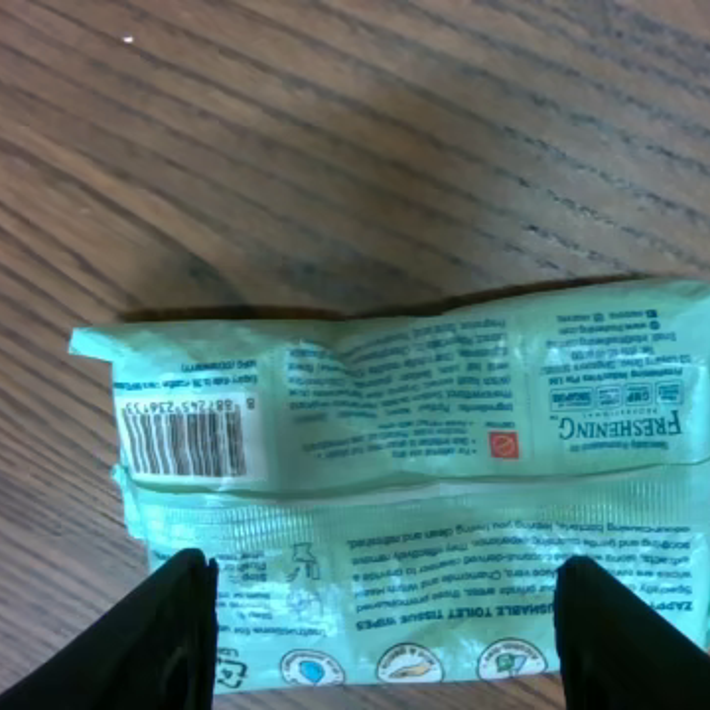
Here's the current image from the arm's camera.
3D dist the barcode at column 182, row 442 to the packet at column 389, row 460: 0.04 metres.
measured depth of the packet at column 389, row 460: 0.11 metres.
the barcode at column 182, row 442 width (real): 0.01 metres.
